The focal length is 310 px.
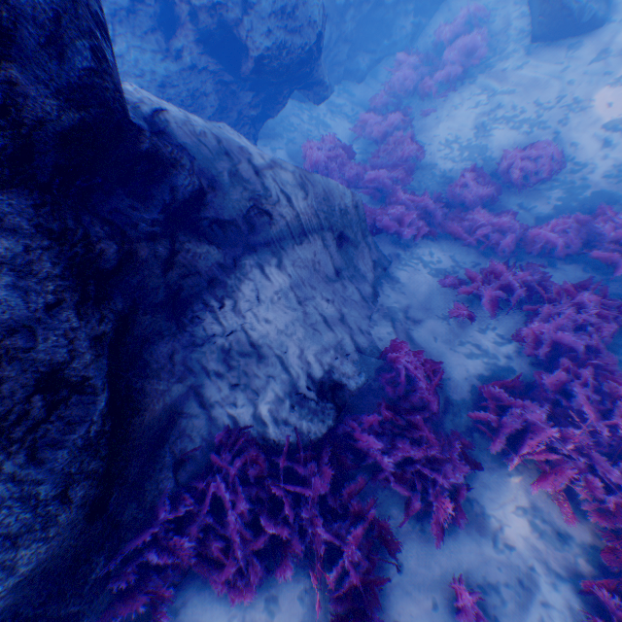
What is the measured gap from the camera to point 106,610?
2.78 metres

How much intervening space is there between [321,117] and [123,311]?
10.8 m

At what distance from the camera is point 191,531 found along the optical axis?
3.23 metres

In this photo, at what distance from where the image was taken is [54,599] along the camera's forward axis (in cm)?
243

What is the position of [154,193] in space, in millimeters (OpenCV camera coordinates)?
(-1882, -1404, 3729)

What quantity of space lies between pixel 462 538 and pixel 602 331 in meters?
3.80

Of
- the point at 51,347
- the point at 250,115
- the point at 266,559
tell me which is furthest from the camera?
the point at 250,115

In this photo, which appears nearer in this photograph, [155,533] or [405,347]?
[155,533]

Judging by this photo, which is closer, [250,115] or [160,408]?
[160,408]

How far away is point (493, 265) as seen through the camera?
6.10m

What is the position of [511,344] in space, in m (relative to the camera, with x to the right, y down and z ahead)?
(3.46, 0.58, 5.36)

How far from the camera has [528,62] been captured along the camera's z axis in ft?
29.6

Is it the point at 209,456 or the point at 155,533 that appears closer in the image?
the point at 155,533

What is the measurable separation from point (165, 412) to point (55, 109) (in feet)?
9.67

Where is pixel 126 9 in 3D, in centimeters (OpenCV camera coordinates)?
(-435, -713, 735)

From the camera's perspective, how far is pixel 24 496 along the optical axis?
2197mm

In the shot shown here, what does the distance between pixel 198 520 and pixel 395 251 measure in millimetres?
6293

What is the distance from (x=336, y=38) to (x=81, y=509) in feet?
45.8

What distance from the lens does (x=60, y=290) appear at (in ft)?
8.38

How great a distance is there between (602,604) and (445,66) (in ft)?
42.3

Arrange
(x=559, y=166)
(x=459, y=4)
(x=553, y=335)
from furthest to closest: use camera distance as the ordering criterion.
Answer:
(x=459, y=4)
(x=559, y=166)
(x=553, y=335)

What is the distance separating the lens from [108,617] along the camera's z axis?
2742 mm

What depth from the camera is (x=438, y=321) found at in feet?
19.3
